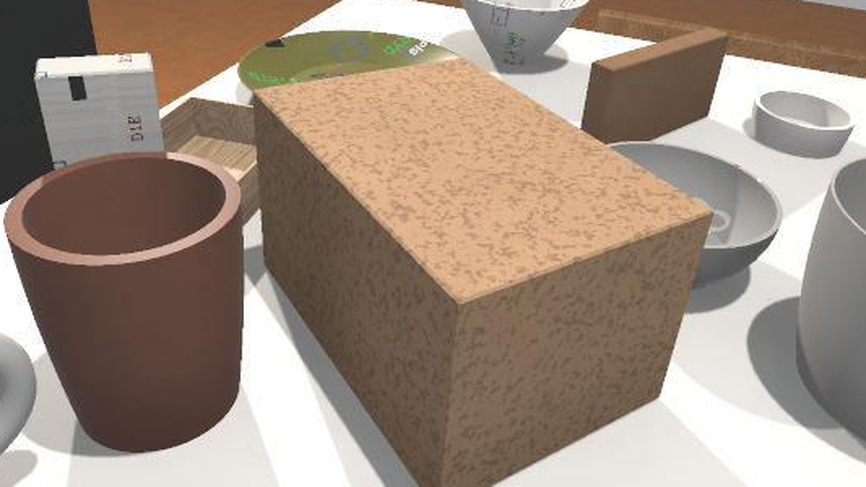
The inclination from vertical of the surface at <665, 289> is 0 deg.
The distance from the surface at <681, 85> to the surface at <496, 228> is 279 millimeters.
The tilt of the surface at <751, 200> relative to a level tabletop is 76 deg.
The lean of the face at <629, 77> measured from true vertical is 0 deg.
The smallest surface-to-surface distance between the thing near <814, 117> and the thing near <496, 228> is 216 millimeters.
